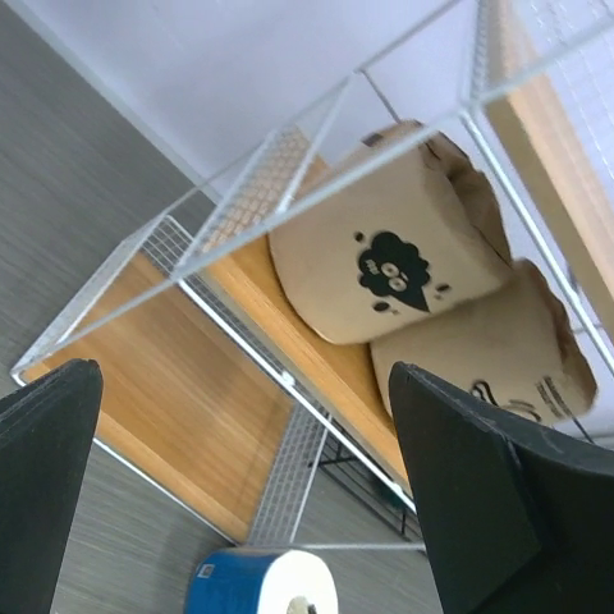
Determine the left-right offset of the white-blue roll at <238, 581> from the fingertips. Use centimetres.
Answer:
left 1.2 cm
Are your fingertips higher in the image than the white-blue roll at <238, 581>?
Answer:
yes
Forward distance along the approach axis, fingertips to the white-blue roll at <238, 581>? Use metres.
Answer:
0.016 m
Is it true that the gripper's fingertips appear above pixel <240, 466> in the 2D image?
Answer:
yes
